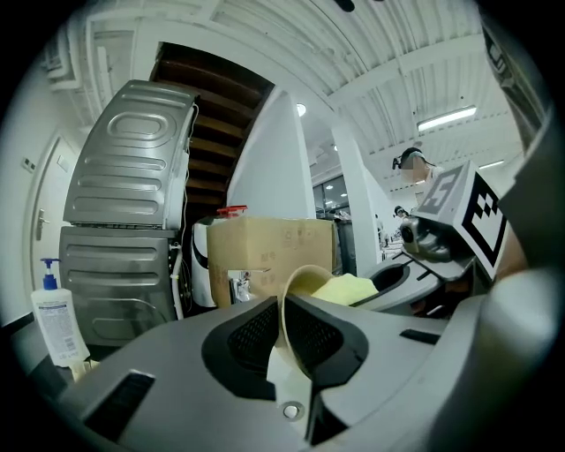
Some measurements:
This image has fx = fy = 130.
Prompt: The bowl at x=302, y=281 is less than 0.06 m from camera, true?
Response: no

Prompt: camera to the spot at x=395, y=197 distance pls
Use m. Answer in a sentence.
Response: It's about 4.30 m away.

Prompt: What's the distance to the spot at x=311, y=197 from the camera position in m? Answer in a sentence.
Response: I'd say 0.96 m.

